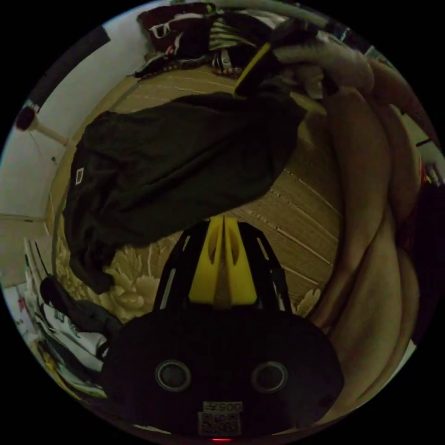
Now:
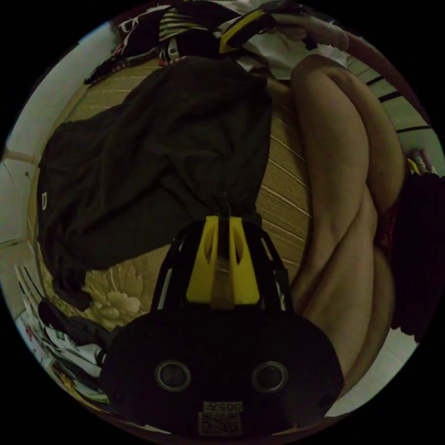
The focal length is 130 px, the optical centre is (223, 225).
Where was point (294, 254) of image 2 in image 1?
[329, 253]
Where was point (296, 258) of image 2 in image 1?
[331, 258]
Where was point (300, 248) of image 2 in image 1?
[334, 248]
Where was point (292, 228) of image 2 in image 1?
[329, 228]
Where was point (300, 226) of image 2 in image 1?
[334, 226]
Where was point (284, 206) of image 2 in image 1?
[323, 206]
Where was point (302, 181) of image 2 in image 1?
[336, 188]
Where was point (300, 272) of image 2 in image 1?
[335, 271]
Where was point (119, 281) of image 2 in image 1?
[157, 263]
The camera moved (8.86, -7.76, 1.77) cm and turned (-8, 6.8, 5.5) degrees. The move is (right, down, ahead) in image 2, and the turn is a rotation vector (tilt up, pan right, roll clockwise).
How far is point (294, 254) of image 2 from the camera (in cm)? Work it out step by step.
Match in image 1: (329, 253)
Lens distortion: too large to triangulate
Estimated depth ≈ 35.3 cm
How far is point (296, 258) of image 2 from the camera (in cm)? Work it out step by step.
Match in image 1: (331, 258)
Lens distortion: too large to triangulate
Estimated depth ≈ 35.9 cm
